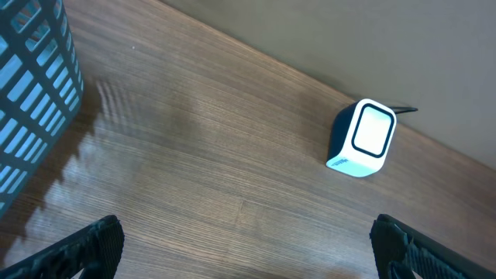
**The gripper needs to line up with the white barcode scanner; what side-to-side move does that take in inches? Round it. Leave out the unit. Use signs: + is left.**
-8

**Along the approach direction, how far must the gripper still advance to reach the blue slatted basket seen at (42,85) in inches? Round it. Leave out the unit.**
6

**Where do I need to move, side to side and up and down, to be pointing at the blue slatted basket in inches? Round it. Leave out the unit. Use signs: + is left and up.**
(8, 1)

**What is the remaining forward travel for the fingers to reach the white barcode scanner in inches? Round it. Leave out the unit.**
13

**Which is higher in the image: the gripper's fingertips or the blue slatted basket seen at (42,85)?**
the blue slatted basket seen at (42,85)

